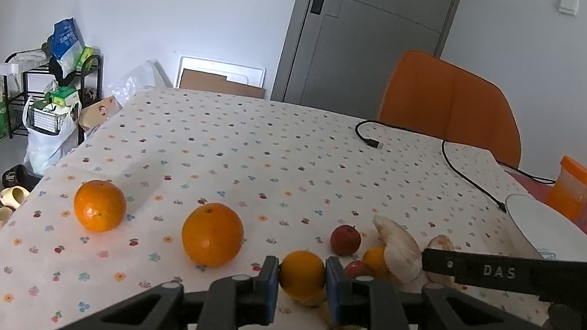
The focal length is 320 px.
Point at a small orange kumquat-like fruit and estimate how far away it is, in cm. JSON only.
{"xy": [303, 273], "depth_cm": 13.7}
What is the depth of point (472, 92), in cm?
79.9
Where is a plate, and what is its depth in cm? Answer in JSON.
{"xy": [546, 232], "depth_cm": 36.9}
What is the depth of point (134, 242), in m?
0.20
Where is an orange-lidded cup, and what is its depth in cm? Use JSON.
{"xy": [574, 187], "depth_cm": 44.6}
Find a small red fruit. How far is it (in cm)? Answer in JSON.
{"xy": [345, 240], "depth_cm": 24.7}
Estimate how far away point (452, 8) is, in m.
1.50
